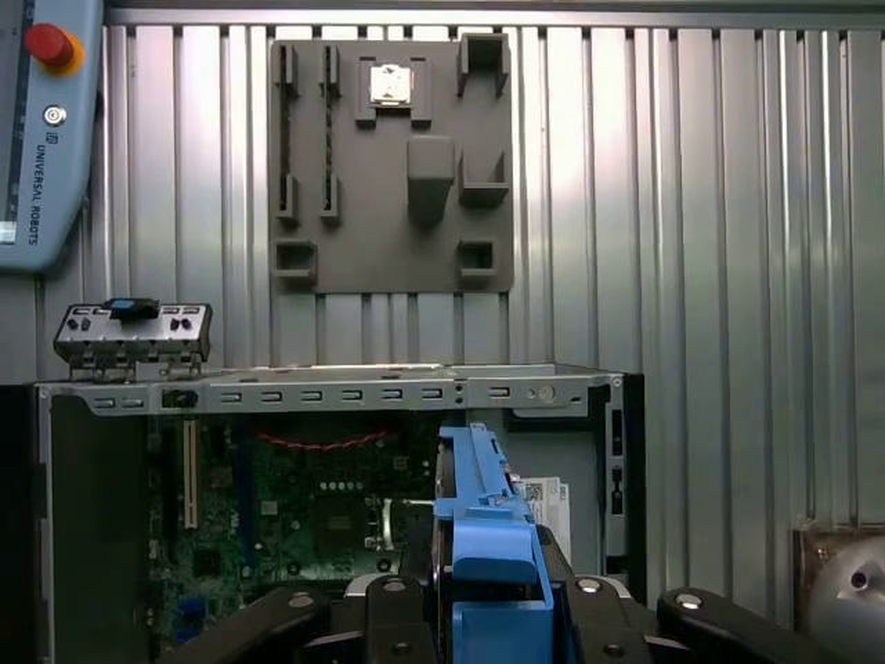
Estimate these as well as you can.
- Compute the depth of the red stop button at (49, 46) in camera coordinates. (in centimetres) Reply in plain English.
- The depth is 41.0 cm.
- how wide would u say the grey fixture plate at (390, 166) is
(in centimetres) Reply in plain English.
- Around 20.0 cm across.
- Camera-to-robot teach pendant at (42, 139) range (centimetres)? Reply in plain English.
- Roughly 42.6 cm from the viewpoint.
